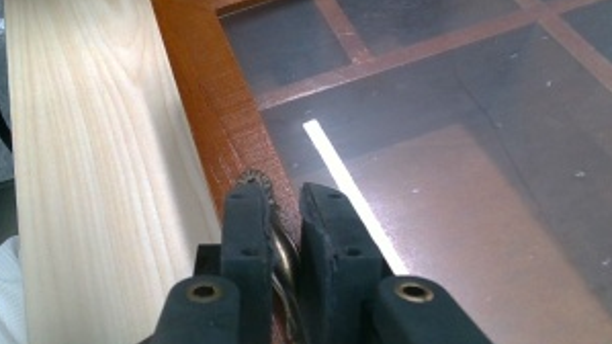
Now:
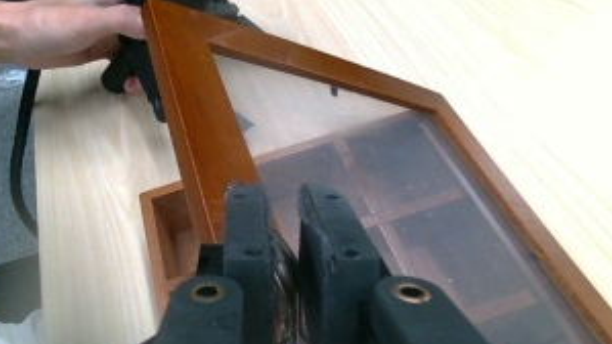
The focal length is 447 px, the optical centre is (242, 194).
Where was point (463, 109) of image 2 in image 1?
out of view
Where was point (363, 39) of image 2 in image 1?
out of view
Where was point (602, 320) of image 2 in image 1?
out of view
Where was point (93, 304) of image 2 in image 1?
[90, 193]
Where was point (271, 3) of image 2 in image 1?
out of view
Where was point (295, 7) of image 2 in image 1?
out of view
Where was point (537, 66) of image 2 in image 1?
out of view
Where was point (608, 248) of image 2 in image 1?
out of view
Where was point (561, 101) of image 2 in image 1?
out of view
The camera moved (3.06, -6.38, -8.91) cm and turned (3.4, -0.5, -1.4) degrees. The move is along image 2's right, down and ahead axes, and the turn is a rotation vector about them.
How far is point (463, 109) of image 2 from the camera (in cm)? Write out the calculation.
In image 1: out of view, so can't triangulate
Depth by eye ≈ 34.8 cm
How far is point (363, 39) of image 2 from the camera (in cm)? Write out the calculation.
In image 1: out of view, so can't triangulate
Depth by eye ≈ 40.7 cm
